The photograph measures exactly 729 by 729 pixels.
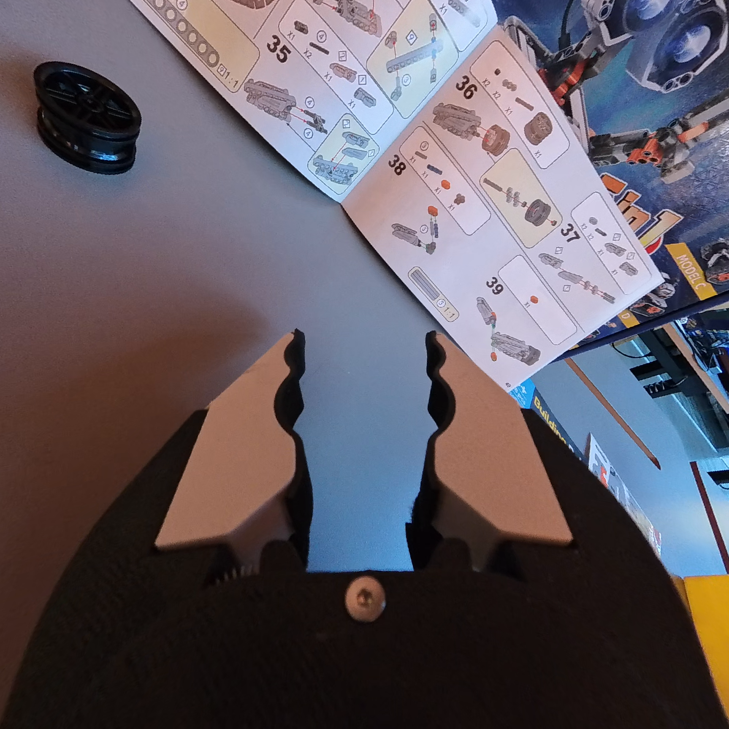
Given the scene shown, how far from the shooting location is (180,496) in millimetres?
70

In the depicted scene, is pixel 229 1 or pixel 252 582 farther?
pixel 229 1

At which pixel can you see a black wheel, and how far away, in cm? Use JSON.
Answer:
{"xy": [87, 117], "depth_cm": 12.5}

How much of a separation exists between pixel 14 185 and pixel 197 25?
0.138 m

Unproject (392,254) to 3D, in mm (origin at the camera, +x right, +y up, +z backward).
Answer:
(19, 73, -224)

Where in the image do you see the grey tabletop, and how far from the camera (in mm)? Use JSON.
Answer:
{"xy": [185, 264], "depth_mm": 146}

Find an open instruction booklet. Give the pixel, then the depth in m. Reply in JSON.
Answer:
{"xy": [404, 132], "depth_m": 0.205}

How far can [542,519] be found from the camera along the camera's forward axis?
0.064 metres

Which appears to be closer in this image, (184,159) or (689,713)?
(689,713)

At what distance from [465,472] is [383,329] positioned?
142 mm

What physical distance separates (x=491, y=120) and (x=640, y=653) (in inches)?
9.02

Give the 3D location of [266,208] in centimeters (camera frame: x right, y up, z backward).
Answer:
(-5.3, 8.6, -18.8)

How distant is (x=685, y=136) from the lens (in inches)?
6.83

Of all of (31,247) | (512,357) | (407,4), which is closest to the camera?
(31,247)

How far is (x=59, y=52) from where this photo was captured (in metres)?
0.147

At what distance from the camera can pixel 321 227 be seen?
20.9cm

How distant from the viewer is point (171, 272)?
140 mm

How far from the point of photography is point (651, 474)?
0.412 metres

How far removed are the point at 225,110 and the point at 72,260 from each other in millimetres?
134

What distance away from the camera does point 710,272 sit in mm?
205
